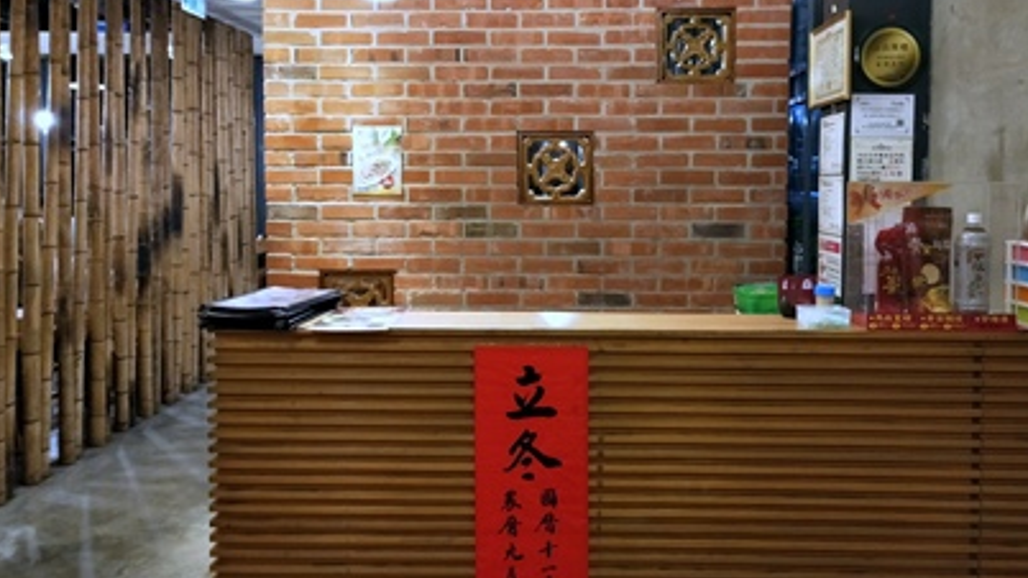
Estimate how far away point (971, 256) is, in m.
2.17
